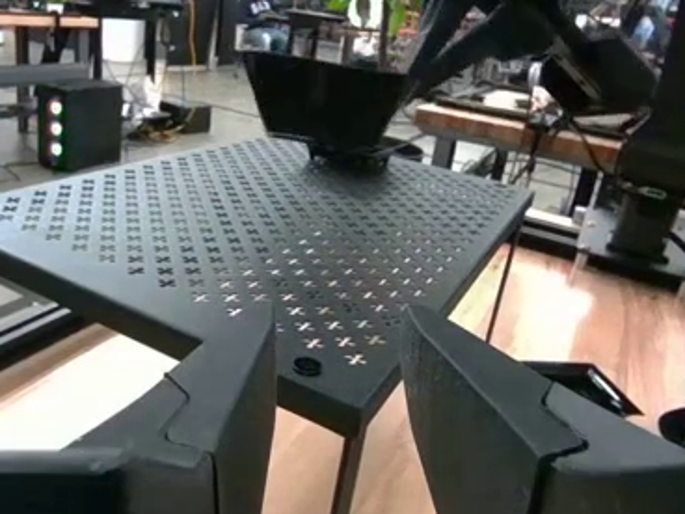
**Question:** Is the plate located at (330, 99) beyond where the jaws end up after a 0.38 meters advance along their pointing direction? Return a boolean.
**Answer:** False

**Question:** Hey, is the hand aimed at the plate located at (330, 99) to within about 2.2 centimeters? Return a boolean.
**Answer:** True

